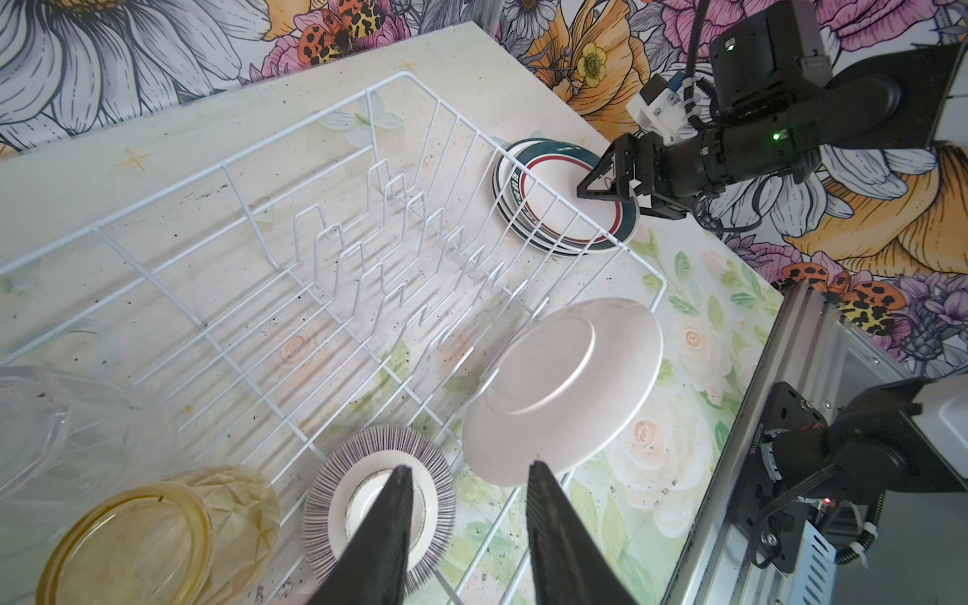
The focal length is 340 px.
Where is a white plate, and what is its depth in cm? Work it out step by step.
Pixel: (562, 392)
Edge pixels: (477, 476), (646, 307)
Size in pixels = sqrt((646 - 477)**2 + (476 - 307)**2) = 239 px
Real size ~ 16.7 cm
Depth = focal length * real size / size in pixels = 340 * 16.7 / 239 = 23.8 cm
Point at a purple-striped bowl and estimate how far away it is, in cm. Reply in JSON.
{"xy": [326, 498], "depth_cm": 22.2}
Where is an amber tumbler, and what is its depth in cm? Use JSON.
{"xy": [157, 535], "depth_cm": 16.1}
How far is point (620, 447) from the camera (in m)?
0.356
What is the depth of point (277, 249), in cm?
35.7
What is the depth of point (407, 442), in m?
0.248
